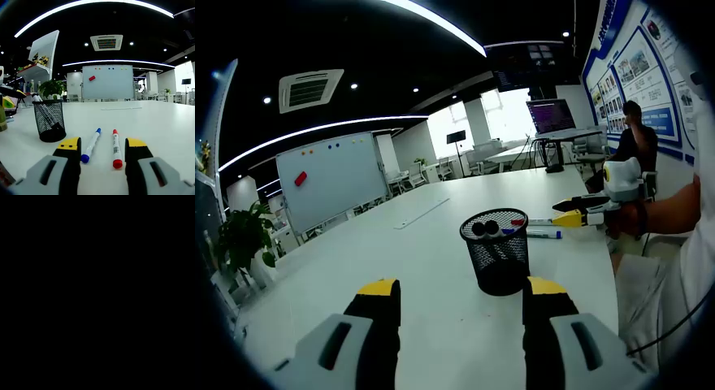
Measured from the camera, the pen holder at [50, 120] is 6.5 inches away.
Measured from the camera, the blue marker at [91, 144] is 5.7 inches away.
Measured from the camera, the red marker at [116, 147] is 5.0 inches away.
Measured from the camera, the point at [109, 43] is 93.1 inches away.
Measured from the camera, the whiteboard at [108, 82] is 55.6 inches away.
Measured from the camera, the point at [125, 133] is 8.1 inches away.
